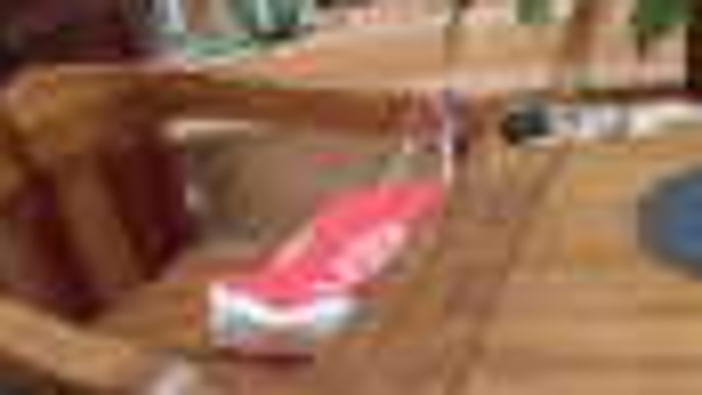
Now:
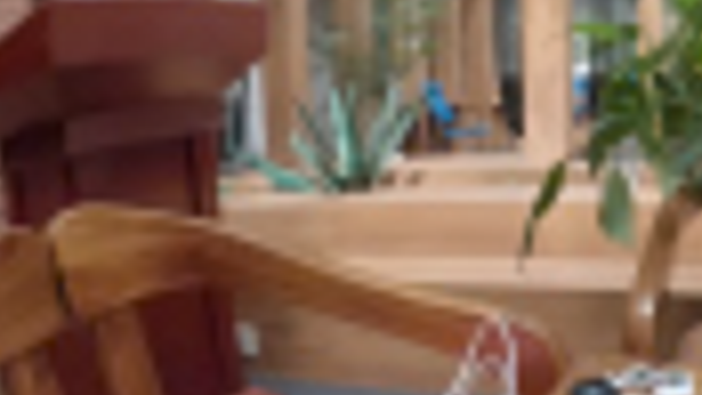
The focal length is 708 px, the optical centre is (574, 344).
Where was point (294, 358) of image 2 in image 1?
[240, 208]
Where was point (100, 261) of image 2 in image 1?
[53, 117]
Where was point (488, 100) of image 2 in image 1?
out of view
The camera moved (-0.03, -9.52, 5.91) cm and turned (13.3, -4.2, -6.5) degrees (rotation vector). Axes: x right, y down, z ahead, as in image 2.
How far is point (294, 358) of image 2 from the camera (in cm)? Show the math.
In image 1: (240, 208)
Lens distortion: too large to triangulate
Estimated depth ~ 204.8 cm
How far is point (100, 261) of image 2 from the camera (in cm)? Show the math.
In image 1: (53, 117)
Lens distortion: too large to triangulate
Estimated depth ~ 75.5 cm
